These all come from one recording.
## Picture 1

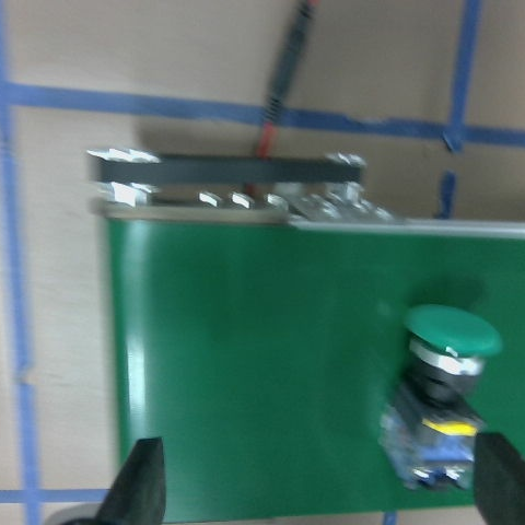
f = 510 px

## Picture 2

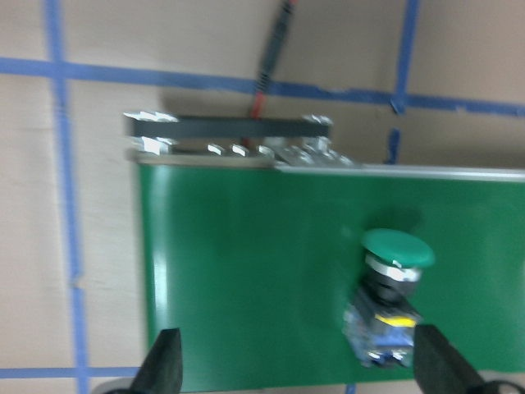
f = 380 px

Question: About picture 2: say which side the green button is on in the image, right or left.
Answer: Right

